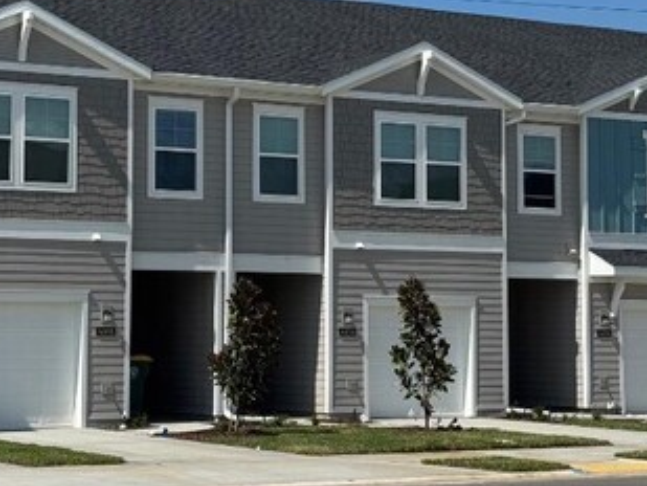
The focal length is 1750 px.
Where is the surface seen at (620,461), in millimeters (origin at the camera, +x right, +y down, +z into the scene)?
(4226, 3104, 25248)

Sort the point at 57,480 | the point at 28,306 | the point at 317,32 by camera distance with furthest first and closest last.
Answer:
the point at 317,32 > the point at 28,306 > the point at 57,480

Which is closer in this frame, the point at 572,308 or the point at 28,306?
the point at 28,306

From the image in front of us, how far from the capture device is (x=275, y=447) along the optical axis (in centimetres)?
2596

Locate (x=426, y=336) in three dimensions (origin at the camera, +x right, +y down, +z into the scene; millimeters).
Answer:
(1700, 1541, 29245)

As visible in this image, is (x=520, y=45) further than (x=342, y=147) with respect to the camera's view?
Yes

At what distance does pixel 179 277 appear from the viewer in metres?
32.2

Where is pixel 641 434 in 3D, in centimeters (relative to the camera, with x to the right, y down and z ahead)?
(545, 327, 3039)

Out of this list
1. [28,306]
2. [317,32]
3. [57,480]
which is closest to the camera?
[57,480]

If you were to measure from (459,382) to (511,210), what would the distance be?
361 cm

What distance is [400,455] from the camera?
25730 mm

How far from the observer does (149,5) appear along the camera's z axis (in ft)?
111

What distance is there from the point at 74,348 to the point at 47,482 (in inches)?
332

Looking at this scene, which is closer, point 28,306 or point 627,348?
point 28,306

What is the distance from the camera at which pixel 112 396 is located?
29339mm

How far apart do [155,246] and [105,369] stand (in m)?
2.39

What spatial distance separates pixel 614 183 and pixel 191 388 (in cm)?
988

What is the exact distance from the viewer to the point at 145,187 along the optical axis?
1187 inches

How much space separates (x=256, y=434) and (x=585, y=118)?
442 inches

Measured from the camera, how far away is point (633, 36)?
138ft

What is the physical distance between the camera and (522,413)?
33776 millimetres

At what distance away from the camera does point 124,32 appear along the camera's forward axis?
103 ft

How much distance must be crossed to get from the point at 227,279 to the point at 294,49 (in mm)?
4995
